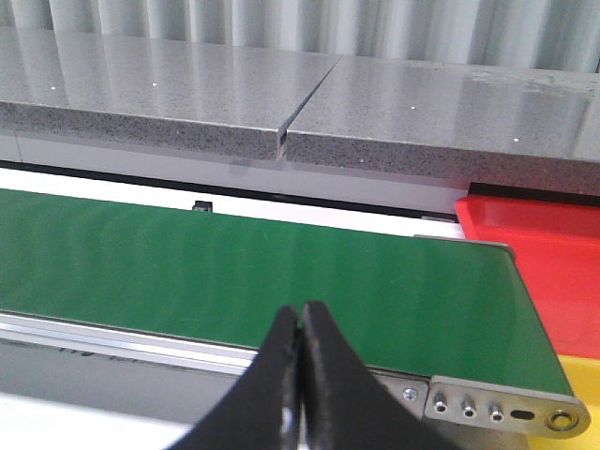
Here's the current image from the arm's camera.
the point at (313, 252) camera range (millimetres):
350
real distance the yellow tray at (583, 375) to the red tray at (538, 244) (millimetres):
224
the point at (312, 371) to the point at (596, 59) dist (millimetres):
1131
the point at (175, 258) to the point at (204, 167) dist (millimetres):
268
